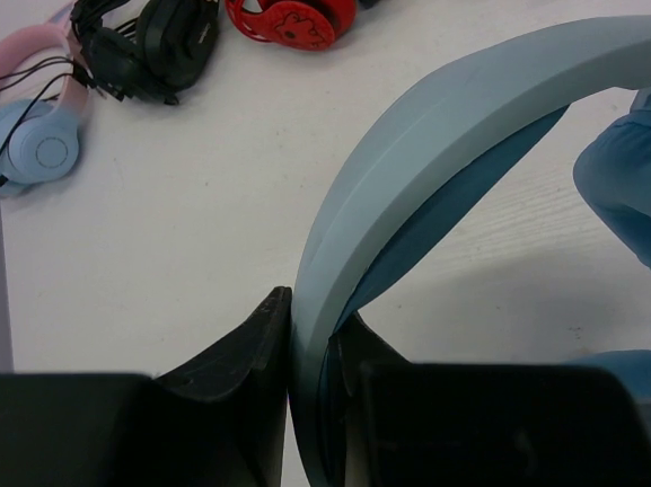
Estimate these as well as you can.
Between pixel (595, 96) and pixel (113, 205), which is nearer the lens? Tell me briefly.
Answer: Pixel (595, 96), by the look of it.
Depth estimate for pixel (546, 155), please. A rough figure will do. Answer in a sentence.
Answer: The camera is 34 cm from pixel (546, 155).
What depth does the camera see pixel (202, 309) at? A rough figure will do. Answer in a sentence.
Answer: Pixel (202, 309) sits about 42 cm away.
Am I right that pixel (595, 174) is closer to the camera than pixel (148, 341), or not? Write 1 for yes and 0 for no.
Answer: 1
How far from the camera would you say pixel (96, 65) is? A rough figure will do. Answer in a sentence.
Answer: The depth is 42 cm.
